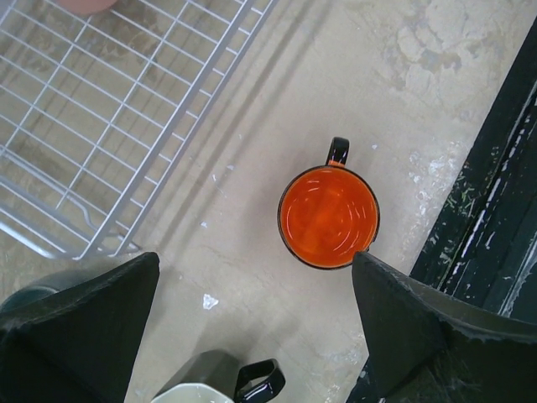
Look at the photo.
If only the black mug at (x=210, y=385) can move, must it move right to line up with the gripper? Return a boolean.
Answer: True
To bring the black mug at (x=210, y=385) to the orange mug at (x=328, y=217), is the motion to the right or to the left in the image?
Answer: Right
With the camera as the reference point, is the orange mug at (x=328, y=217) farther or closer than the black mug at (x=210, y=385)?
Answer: Farther
